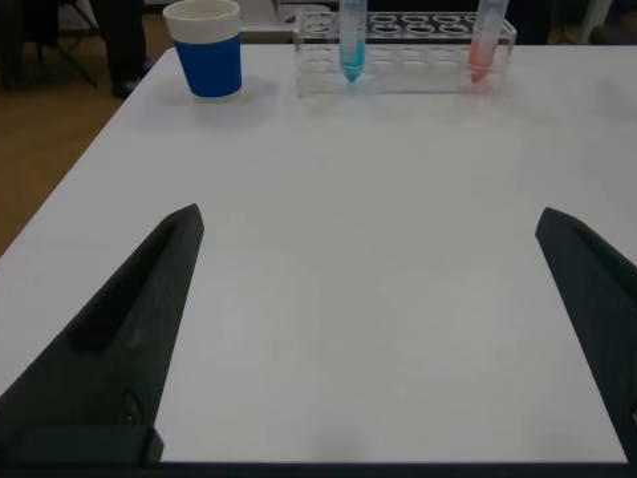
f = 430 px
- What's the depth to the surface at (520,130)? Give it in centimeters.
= 42.9
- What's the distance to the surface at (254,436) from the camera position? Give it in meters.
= 0.216
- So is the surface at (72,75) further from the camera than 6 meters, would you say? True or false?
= false
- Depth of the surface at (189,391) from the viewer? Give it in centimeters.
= 23.4
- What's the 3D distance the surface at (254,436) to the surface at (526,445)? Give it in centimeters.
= 13.5
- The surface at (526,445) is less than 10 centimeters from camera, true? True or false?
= false
